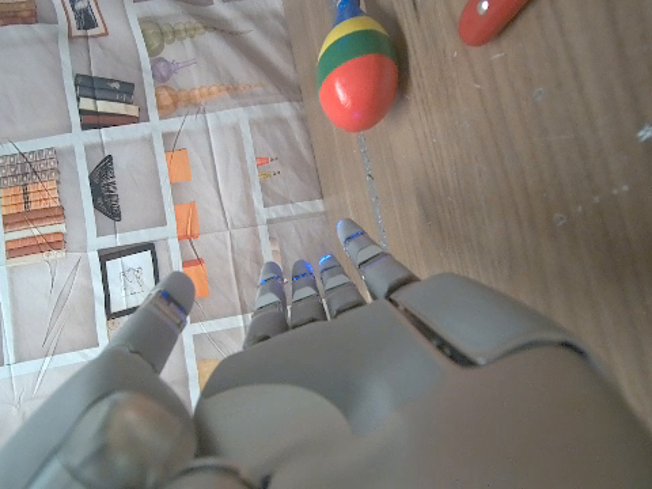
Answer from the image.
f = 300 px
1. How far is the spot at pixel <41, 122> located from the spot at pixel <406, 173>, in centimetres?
63.6 centimeters or so.
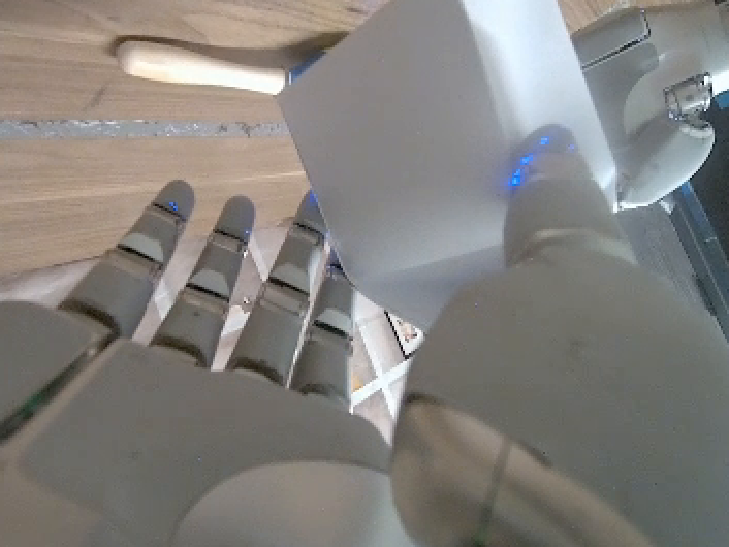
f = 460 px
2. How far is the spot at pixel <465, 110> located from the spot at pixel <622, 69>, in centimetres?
28.0 centimeters or so.
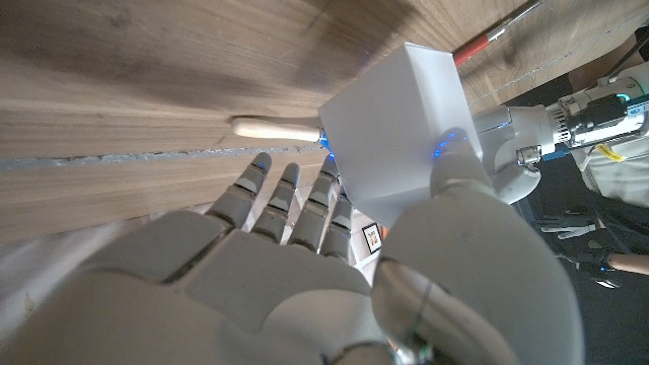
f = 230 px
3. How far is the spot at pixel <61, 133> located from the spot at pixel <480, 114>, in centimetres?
42.7 centimeters or so.
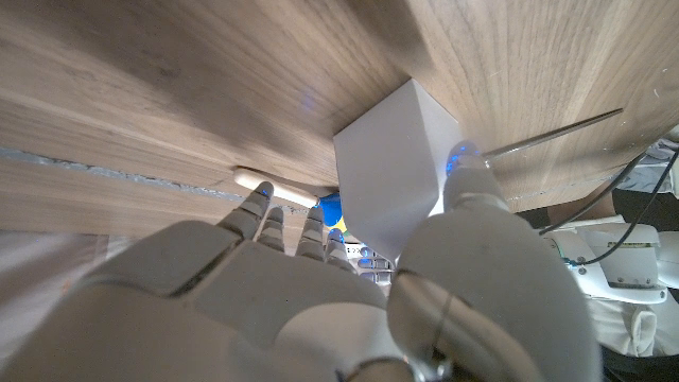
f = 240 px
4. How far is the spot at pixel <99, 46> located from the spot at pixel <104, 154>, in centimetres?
10.9 centimeters or so.
